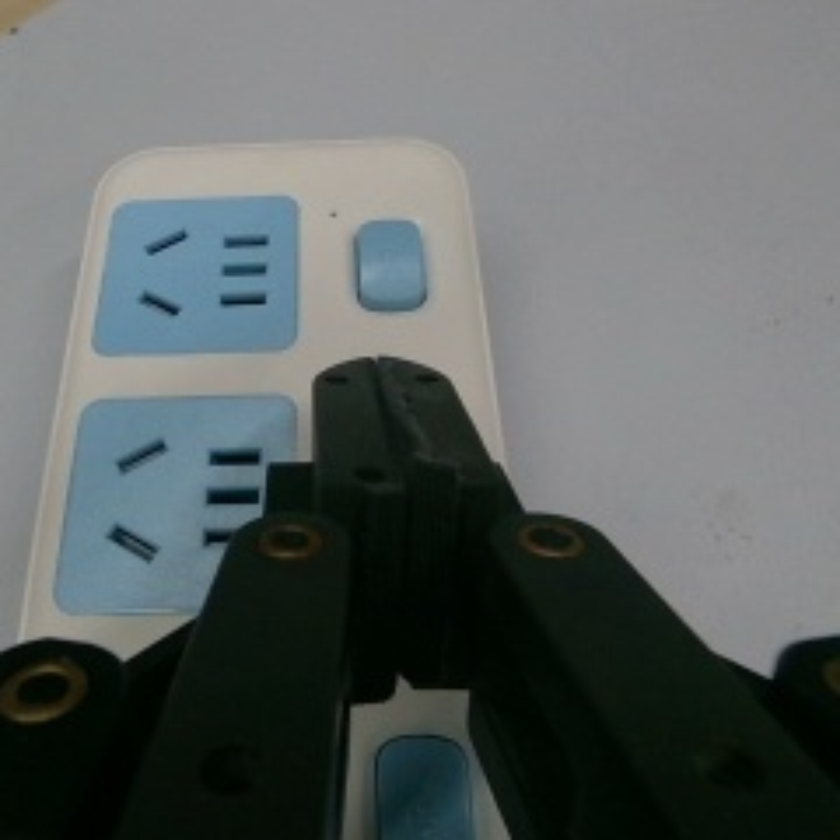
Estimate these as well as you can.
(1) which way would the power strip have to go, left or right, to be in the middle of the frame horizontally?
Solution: Right.
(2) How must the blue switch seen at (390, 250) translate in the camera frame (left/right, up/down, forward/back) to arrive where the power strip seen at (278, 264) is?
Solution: Left: 0.019 metres, then down: 0.002 metres, then forward: 0.001 metres.
